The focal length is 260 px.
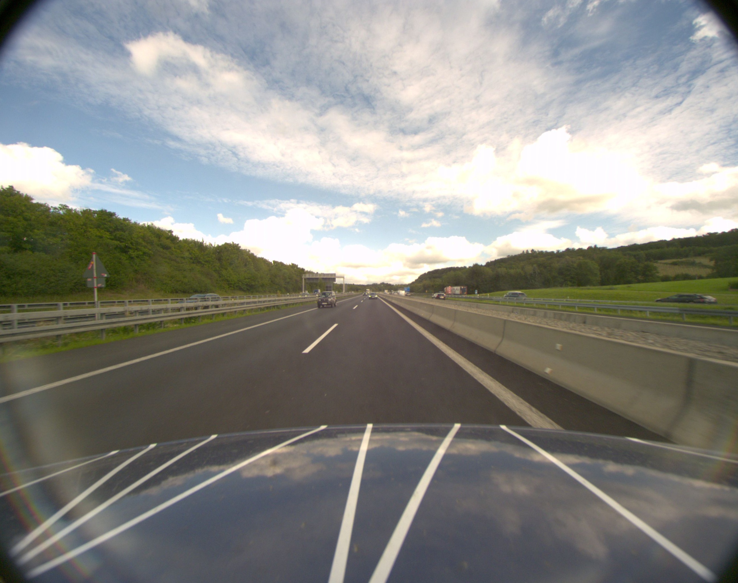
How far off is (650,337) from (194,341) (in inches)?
507

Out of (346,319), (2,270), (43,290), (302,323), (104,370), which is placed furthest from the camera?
(43,290)

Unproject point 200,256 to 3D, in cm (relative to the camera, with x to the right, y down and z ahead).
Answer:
(-3482, -766, 5321)

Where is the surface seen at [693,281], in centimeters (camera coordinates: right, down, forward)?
(7068, -269, 5664)

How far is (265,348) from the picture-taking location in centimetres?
790

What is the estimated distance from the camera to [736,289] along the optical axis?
43857 millimetres

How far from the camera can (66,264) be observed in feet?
85.4

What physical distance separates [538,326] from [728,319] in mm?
19176

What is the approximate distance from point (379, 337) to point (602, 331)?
6187 millimetres

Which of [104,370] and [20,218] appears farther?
[20,218]

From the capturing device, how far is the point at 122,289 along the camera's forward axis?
32.5 metres

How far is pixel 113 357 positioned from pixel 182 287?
134ft

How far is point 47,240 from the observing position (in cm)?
2697

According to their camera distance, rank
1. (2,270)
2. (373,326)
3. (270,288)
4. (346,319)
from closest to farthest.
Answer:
1. (373,326)
2. (346,319)
3. (2,270)
4. (270,288)

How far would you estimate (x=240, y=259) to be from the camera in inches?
2449

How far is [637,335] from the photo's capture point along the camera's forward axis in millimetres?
5448

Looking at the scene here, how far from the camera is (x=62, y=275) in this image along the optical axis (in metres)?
25.2

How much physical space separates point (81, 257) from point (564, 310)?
50505 millimetres

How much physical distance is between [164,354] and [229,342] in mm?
1940

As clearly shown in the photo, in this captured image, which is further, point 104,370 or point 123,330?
point 123,330

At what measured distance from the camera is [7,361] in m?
6.94

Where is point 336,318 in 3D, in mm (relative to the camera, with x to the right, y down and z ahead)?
(-2179, 1515, 16575)

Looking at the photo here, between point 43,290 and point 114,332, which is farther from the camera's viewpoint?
point 43,290
